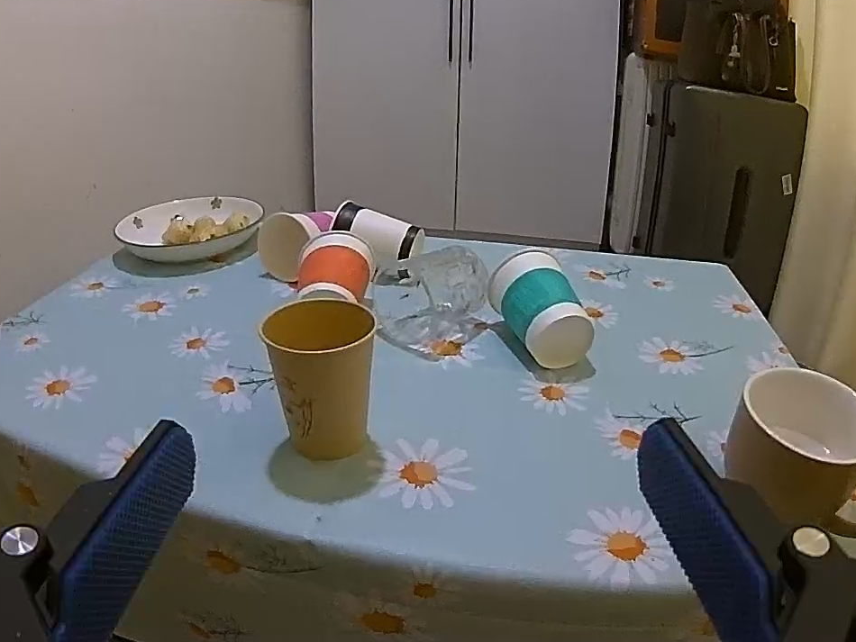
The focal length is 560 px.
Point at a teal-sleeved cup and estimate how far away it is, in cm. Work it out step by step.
Pixel: (532, 292)
Opposite edges: (506, 259), (583, 357)
Apparent size = sqrt((583 - 506)^2 + (357 - 259)^2) = 125 px
Physical size: about 10.8 cm
Depth = focal length * physical size / apparent size = 560 * 10.8 / 125 = 48.4 cm
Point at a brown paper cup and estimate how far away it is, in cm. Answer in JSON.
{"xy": [336, 369], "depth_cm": 30.8}
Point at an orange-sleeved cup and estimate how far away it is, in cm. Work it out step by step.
Pixel: (336, 264)
Opposite edges: (299, 263), (373, 268)
Apparent size = sqrt((373 - 299)^2 + (268 - 263)^2) = 74 px
Physical size: about 6.9 cm
Depth = focal length * physical size / apparent size = 560 * 6.9 / 74 = 52.2 cm
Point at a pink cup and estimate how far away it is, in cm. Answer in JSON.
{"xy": [286, 235], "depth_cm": 58.1}
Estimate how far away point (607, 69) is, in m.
1.579
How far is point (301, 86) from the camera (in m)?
1.803
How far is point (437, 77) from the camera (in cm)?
171.0
